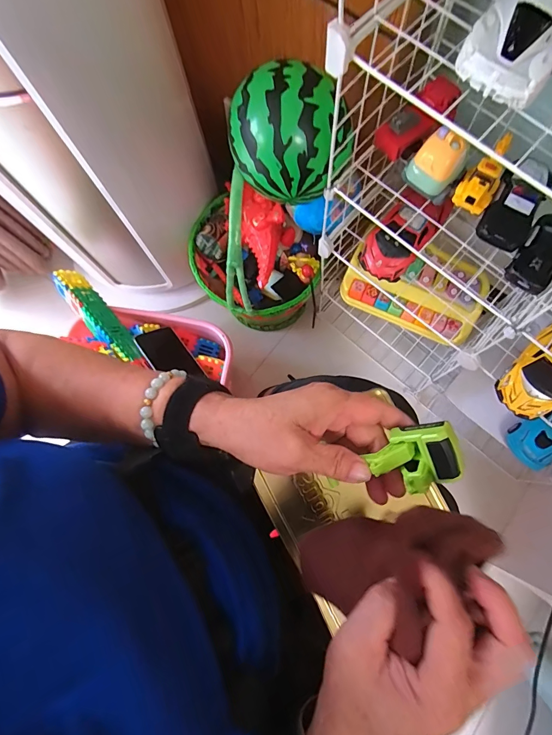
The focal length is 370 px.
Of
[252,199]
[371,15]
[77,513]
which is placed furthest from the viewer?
[252,199]

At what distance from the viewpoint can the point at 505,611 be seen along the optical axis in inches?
6.98

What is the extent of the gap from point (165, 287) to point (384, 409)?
2.597ft

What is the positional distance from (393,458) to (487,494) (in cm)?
72.7

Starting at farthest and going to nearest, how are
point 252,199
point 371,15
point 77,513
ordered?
point 252,199 > point 371,15 > point 77,513

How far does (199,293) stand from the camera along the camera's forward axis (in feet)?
3.131

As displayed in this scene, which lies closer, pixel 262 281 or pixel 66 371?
pixel 66 371

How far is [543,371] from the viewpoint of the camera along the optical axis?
19.80 inches

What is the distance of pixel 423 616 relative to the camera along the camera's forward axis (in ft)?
0.593

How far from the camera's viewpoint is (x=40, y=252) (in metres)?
1.003

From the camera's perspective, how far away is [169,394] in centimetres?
27.2

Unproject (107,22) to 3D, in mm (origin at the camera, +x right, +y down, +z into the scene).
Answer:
(-241, -504, 581)

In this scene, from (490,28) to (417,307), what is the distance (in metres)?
0.433

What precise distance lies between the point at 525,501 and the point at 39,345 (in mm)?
893

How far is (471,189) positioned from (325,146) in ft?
0.617

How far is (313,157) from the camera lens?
0.459m

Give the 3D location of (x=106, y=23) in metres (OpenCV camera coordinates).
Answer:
(-0.242, -0.503, 0.581)

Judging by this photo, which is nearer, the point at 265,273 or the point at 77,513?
the point at 77,513

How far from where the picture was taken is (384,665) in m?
0.182

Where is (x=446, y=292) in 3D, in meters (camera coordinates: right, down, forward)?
(0.324, -0.139, 0.666)

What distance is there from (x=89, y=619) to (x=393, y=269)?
55.5cm

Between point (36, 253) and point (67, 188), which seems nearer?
point (67, 188)

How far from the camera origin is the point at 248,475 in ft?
1.011
